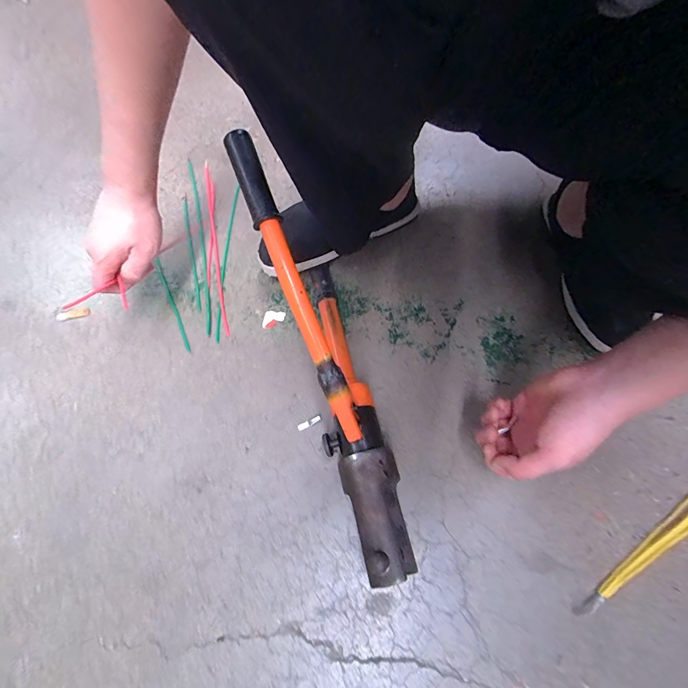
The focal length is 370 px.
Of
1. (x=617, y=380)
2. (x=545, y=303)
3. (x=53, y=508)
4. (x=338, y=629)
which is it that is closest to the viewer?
(x=617, y=380)

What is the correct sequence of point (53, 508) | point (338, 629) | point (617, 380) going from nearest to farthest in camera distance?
point (617, 380) < point (338, 629) < point (53, 508)

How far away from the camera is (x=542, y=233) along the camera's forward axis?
573 millimetres

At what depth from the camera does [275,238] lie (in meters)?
0.347

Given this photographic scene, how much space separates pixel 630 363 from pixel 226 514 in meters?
0.434

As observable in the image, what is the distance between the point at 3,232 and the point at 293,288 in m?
0.585

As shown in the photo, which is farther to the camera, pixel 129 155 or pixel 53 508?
pixel 53 508

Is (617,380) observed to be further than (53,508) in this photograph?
No

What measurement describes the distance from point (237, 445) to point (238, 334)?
0.507 feet

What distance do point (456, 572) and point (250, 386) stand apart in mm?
324

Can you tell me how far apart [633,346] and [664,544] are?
0.742 ft

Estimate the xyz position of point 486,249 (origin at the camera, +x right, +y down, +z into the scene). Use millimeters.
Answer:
(222, -147, 569)

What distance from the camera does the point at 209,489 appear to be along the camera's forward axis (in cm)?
43.1

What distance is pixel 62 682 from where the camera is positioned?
364 mm

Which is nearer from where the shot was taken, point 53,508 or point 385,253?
point 53,508

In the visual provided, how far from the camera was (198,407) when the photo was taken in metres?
0.475

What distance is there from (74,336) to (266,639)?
0.459 metres

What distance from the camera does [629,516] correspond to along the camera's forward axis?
398 millimetres

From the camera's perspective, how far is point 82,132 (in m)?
0.706

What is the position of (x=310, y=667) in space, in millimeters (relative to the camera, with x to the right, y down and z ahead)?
(-33, 320, 362)

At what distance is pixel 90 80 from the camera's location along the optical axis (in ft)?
2.543

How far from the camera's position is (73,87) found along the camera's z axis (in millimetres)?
760

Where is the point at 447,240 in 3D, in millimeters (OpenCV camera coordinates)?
(165, -165, 581)
